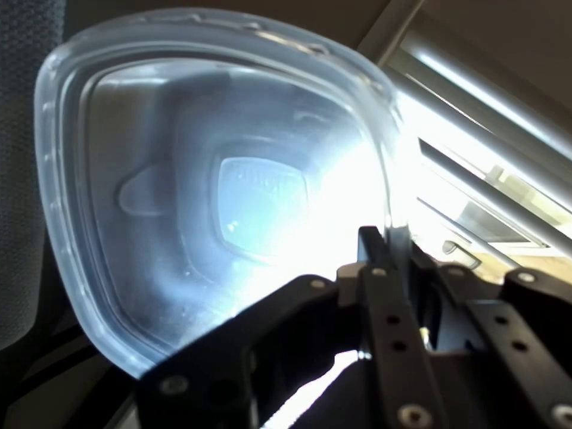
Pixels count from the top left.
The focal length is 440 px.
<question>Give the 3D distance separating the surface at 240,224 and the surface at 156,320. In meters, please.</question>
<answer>Approximately 0.066 meters.</answer>
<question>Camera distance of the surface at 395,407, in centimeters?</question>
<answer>Approximately 7.0 centimeters.</answer>
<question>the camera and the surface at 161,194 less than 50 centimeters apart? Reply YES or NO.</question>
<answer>YES.</answer>
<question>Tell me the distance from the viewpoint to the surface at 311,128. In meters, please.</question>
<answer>Approximately 0.191 meters.</answer>
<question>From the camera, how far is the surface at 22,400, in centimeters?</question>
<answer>Approximately 63.3 centimeters.</answer>
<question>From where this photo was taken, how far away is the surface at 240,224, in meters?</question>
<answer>Approximately 0.234 meters.</answer>
